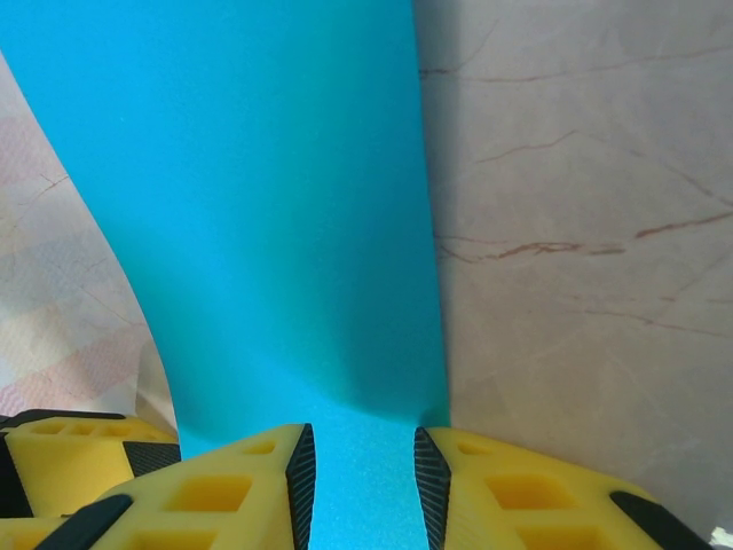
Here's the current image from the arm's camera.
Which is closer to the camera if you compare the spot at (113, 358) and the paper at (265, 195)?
Of the spot at (113, 358) and the paper at (265, 195), the lower depth value goes to the paper at (265, 195).
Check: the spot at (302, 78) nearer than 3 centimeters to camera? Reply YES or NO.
NO
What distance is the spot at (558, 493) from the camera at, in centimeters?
From the viewpoint of this photo, the spot at (558, 493) is 6.5 centimeters away.
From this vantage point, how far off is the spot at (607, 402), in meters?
The spot at (607, 402) is at a depth of 0.066 meters.
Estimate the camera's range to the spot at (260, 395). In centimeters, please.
From the lens, the spot at (260, 395) is about 12.1 centimeters away.
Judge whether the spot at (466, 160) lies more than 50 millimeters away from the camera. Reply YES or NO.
YES
